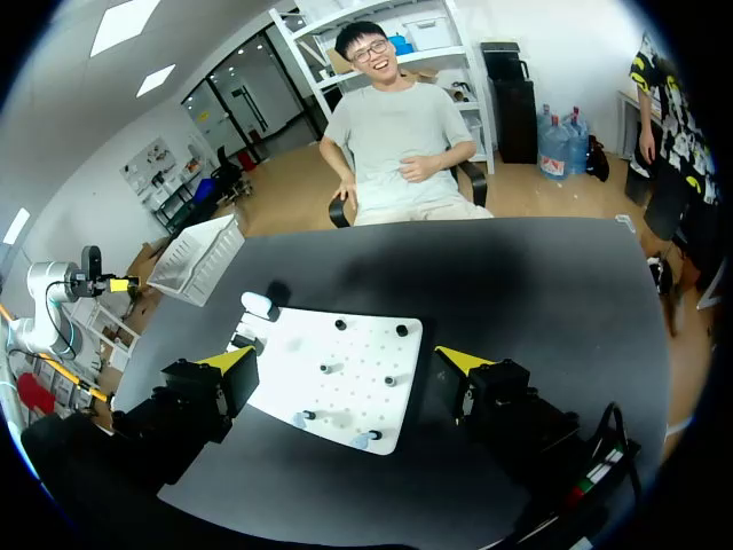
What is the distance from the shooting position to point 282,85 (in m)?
3.113

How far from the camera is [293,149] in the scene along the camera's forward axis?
13.104 feet

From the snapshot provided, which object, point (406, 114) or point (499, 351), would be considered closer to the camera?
point (499, 351)

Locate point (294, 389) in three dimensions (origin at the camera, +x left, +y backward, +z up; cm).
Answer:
(7.3, -27.0, -15.2)

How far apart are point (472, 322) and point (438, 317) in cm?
4.2

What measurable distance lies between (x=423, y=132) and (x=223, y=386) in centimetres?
80.4

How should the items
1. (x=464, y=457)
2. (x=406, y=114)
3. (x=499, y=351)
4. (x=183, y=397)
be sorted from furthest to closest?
(x=406, y=114) → (x=499, y=351) → (x=464, y=457) → (x=183, y=397)

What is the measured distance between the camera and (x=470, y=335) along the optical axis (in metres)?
0.241

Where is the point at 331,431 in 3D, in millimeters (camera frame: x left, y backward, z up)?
(23, -220, -179)

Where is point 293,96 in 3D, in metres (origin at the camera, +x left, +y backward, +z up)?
(0.969, -3.164, 2.787)

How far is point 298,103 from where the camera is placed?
334.2 cm

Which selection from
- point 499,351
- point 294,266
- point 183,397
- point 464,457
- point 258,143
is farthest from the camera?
point 258,143

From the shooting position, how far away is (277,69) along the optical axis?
276.5 centimetres

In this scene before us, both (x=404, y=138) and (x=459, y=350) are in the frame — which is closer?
(x=459, y=350)

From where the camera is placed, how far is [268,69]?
2.867 m

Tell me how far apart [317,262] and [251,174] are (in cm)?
437.9

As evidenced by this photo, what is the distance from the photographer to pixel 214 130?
3607mm

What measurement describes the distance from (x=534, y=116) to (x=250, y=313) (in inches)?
83.56

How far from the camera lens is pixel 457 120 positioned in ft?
2.105

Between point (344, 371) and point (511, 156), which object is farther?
point (511, 156)

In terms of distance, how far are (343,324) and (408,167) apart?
562mm

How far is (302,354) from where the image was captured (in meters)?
0.301

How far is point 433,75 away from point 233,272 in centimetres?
181.0
